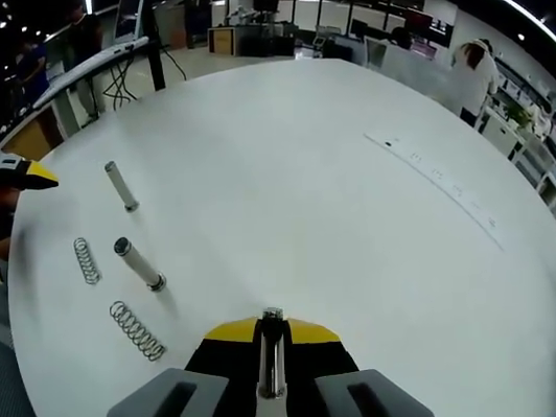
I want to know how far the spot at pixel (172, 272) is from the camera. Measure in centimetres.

15.9 cm

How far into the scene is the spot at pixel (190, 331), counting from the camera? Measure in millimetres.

130 mm

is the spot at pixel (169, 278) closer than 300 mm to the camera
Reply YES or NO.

YES

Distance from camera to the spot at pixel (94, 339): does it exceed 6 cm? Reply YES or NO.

YES

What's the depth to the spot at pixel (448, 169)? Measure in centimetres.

29.9 cm

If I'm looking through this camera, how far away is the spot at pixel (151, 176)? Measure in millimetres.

232 mm

